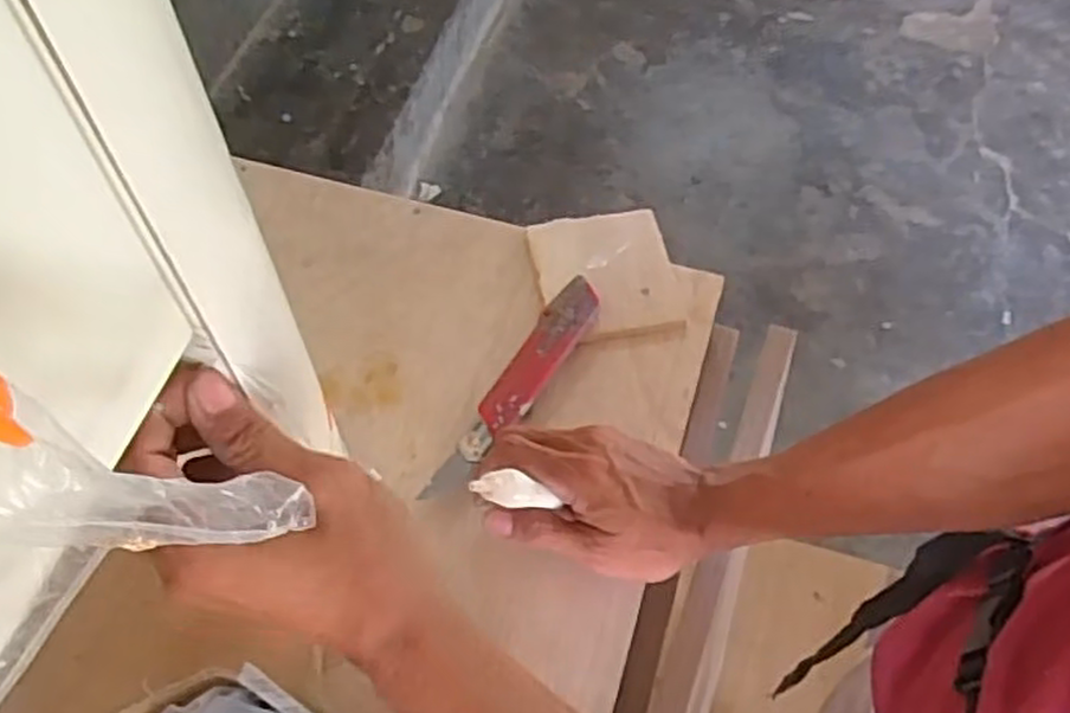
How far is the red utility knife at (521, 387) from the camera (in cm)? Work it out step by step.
Opposite edges: (592, 284), (428, 500)
Actual size across the line of sight ≈ 17.3 cm
Apparent size = √((592 - 428)² + (500 - 284)²) = 271 px
Focal length ≈ 870 px
Distance from the camera = focal length · actual size / apparent size = 870 · 17.3 / 271 = 55.5 cm
